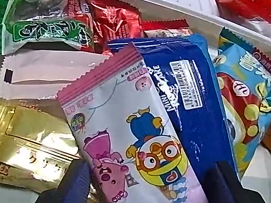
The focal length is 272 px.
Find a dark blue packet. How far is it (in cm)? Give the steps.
Location: (189, 98)
Endpoints: (153, 37), (234, 157)
Span in pixels = √((234 - 153)² + (157 - 37)²) = 145 px
Physical span ≈ 7.9 cm
Distance from the camera = focal length · physical span / span in pixels = 272 · 7.9 / 145 = 14.8 cm
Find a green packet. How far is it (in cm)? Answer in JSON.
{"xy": [35, 23], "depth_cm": 16.9}
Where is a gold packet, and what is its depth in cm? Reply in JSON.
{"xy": [22, 150], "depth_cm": 13.1}
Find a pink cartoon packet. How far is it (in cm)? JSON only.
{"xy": [154, 168], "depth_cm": 12.2}
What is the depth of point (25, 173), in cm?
12.5
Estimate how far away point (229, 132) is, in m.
0.136
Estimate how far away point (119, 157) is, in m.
0.126
